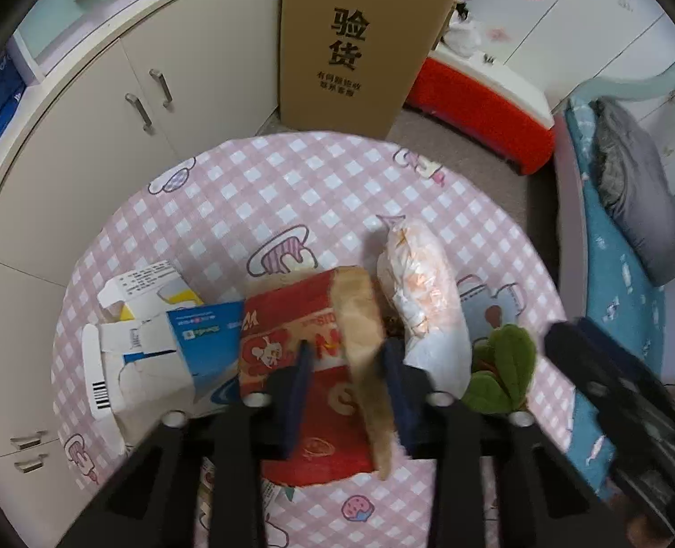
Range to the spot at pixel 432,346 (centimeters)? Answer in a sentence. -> The estimated depth of the spot at pixel 432,346 from the camera is 14.1 cm.
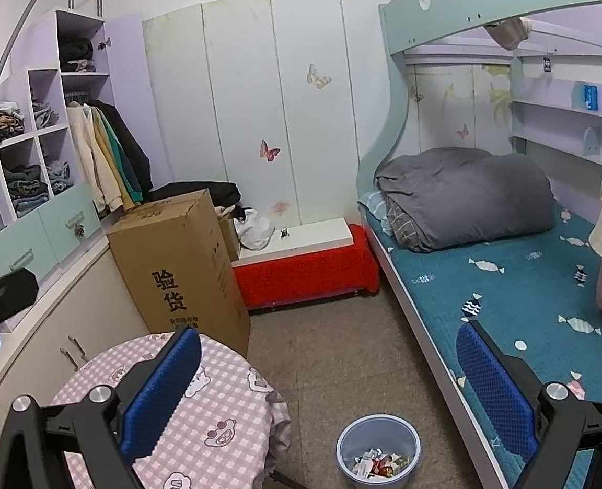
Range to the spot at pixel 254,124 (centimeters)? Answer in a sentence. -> The estimated depth of the spot at pixel 254,124 from the camera is 177.4 cm.
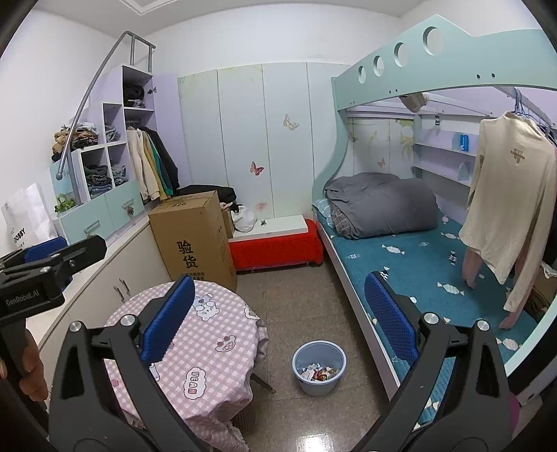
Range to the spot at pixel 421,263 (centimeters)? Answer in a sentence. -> The estimated depth of the spot at pixel 421,263 from the camera is 108.0 cm.
